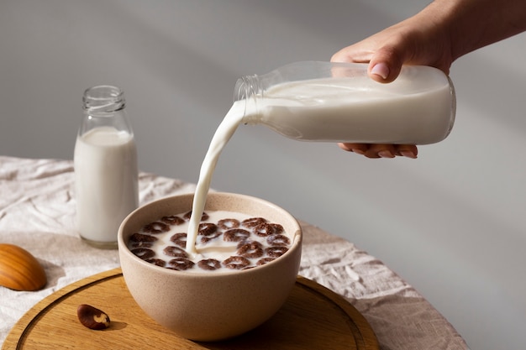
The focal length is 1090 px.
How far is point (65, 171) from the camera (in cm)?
122.7
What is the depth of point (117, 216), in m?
1.077
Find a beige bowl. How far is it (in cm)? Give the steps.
Position in the image: (212, 289)
Opposite edges: (124, 276), (296, 274)
Span in pixels = sqrt((296 - 124)**2 + (276 - 274)**2) = 172 px
Real span ~ 13.2 cm
Distance = focal length * real span / span in pixels = 1090 * 13.2 / 172 = 83.7 cm
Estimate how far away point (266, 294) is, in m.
0.842
